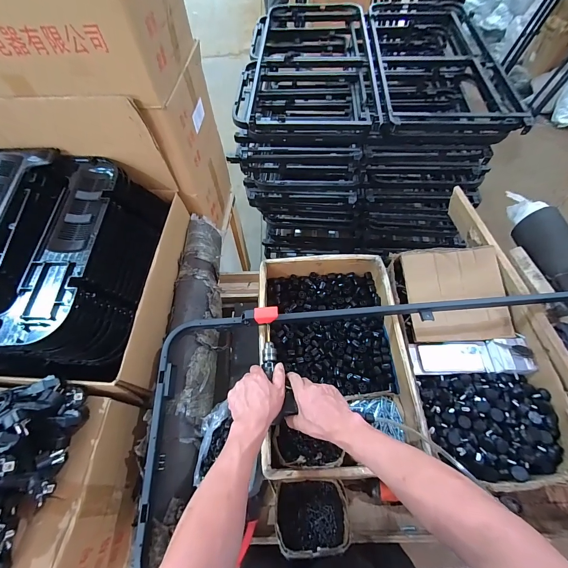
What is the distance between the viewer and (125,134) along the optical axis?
2.235ft

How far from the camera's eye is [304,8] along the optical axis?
1.615 meters

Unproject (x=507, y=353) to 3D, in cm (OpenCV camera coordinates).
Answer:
(57.0, 17.6, 73.6)

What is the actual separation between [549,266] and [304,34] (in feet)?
5.784

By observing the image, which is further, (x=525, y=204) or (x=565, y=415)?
(x=525, y=204)

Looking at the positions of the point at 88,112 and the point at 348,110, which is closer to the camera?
the point at 88,112

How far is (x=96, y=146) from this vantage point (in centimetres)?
72.7

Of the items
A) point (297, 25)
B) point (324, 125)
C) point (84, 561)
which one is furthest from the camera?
point (297, 25)

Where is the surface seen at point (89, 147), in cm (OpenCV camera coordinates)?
(-49.4, -34.7, 73.5)

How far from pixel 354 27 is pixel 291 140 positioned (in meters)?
0.937

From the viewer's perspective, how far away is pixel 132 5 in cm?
50.8

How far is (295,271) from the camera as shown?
2.873ft

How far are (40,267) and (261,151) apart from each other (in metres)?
0.882

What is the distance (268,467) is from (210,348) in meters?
0.288

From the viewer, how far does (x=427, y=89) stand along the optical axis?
1.412 meters

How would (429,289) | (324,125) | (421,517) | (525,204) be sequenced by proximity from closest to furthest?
(421,517)
(429,289)
(525,204)
(324,125)

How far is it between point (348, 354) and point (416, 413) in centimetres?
22.3

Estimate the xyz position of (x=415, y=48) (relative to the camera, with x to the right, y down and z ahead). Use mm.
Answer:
(802, -1439, 1766)

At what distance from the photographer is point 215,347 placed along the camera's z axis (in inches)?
28.01

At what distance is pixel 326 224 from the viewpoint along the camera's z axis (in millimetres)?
1567

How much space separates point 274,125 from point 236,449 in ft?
3.523

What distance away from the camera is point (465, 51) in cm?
141.8
